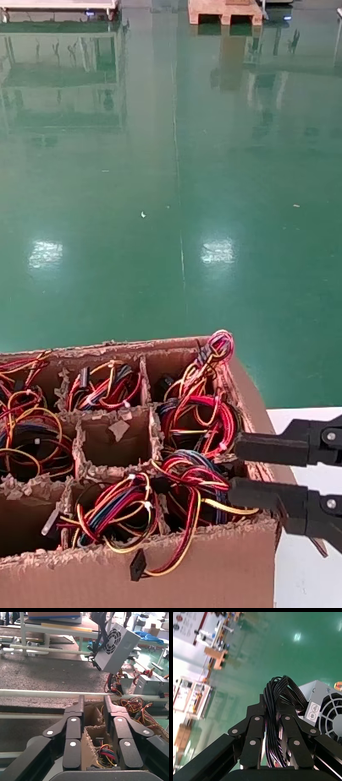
what is distance of the spot at (304, 654) to the camera
210.6 cm

what is distance of the spot at (260, 733) to the camera
10.5 cm

Checking: how far is the spot at (302, 755) from my camera right now?
8.4 cm

How far is the spot at (238, 729) away from the spot at (339, 659)?
185.5 cm

Camera-wise, the spot at (222, 763) or the spot at (309, 661), which is closer?
the spot at (222, 763)

